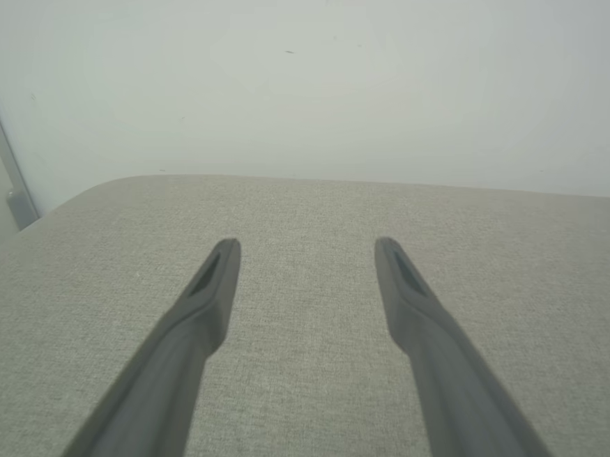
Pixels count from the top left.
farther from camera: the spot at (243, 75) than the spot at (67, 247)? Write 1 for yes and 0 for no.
1
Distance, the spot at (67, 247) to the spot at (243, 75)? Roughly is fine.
About 16 inches, straight-line.
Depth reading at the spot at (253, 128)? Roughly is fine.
The depth is 26 inches.
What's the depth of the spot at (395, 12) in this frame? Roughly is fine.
About 21 inches.
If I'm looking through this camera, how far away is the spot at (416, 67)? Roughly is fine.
I'd say 22 inches.
